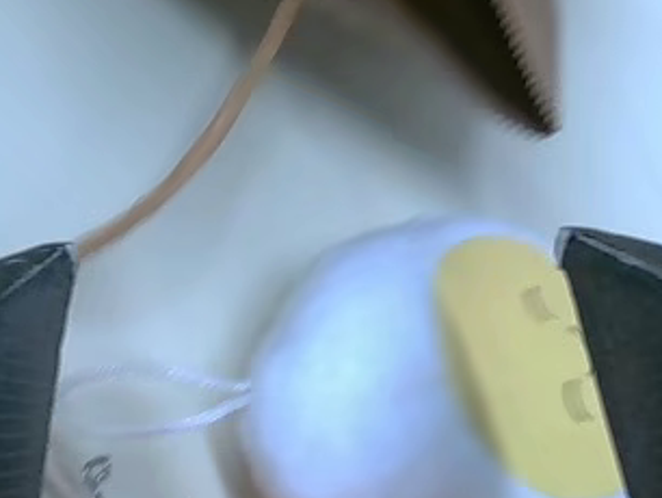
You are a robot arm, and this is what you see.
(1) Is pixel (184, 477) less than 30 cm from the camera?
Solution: yes
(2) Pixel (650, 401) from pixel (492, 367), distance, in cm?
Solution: roughly 4.7 cm
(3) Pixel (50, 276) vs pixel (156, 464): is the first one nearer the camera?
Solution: yes
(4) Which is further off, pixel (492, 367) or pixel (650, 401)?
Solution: pixel (492, 367)
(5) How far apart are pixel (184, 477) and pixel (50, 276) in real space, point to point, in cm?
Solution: roughly 6.3 cm
